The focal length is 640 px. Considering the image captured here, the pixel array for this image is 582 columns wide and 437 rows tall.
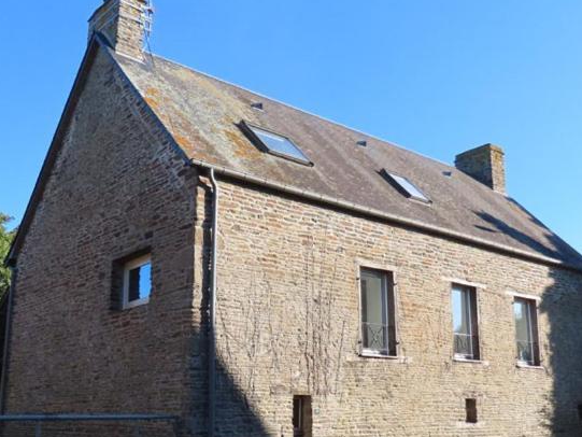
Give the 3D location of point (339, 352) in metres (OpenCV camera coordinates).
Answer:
(0.78, 2.16, 10.11)

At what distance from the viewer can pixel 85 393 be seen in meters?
10.7

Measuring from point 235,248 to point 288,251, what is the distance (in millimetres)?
1012

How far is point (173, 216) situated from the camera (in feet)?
31.3

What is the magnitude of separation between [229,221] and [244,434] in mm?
3038

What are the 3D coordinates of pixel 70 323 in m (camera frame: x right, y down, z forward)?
(-3.93, 1.90, 11.61)

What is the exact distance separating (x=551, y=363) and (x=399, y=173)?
223 inches

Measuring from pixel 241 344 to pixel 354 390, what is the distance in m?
2.27

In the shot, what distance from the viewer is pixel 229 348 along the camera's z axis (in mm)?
8854

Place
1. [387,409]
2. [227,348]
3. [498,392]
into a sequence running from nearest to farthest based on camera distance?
1. [227,348]
2. [387,409]
3. [498,392]

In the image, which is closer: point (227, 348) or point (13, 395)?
point (227, 348)

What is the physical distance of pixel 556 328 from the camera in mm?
14507

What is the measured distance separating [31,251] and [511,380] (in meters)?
10.4

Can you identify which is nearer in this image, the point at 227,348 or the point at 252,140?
the point at 227,348

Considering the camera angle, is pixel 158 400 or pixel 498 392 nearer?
pixel 158 400

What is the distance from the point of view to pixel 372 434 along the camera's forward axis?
10.1 metres

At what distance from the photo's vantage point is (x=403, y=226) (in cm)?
1188

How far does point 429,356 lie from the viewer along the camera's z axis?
1142cm

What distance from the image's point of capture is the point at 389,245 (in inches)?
452

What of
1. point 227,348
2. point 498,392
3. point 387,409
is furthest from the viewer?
point 498,392

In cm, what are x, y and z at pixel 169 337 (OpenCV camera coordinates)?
(-169, 167, 893)

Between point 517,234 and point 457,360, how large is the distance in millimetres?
5065

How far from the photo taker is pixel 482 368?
12331mm
